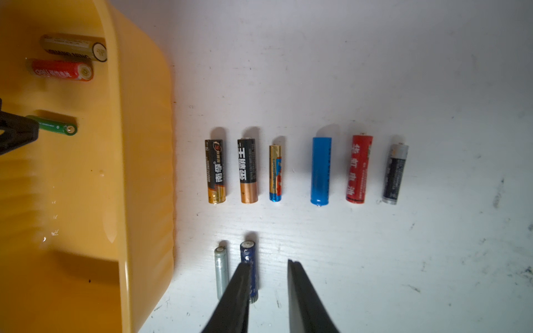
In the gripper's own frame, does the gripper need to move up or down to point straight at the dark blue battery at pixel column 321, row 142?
Up
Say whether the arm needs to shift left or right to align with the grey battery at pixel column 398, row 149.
Right
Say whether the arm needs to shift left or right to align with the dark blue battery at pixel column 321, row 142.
Right
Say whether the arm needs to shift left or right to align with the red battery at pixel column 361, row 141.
Right
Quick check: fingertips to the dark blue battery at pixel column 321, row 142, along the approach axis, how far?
6.6 centimeters
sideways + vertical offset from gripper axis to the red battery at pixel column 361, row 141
6.7 centimeters right and 4.3 centimeters up
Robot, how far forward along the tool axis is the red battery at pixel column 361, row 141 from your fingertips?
6.3 centimeters
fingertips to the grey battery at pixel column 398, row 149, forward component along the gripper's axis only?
6.3 centimeters
